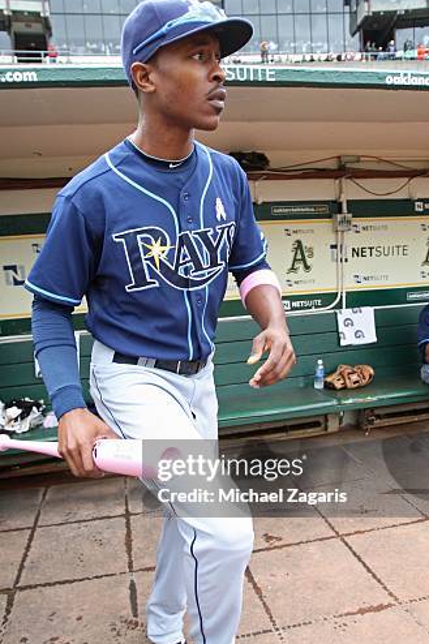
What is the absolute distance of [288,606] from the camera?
2.16 metres

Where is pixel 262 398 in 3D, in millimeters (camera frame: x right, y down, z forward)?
(386, 615, 3951)

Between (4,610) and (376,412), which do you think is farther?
(376,412)

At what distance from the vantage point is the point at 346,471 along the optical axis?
357 cm

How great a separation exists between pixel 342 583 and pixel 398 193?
3.38 m

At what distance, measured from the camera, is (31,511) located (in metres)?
3.20

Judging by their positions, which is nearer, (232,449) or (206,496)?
(206,496)

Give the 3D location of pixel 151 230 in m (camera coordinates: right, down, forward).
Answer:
(-0.17, -0.25, 1.39)

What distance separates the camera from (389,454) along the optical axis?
150 inches

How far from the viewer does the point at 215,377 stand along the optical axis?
13.4 ft

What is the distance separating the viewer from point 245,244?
1.69 meters

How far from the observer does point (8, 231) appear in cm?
377

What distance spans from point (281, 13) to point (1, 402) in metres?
36.6

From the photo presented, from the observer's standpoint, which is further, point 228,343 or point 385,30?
point 385,30

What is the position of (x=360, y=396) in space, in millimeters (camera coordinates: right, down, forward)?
(1126, 582, 3821)

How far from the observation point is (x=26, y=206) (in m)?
3.79

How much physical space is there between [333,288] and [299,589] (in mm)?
2717

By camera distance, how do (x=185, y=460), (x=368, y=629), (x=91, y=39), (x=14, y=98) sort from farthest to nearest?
(x=91, y=39), (x=14, y=98), (x=368, y=629), (x=185, y=460)

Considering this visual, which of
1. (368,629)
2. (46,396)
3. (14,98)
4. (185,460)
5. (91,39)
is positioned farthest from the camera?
(91,39)

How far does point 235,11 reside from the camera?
3298 cm

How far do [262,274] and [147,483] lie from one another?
0.77m

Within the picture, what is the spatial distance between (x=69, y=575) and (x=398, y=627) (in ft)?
5.20

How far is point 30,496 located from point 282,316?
106 inches
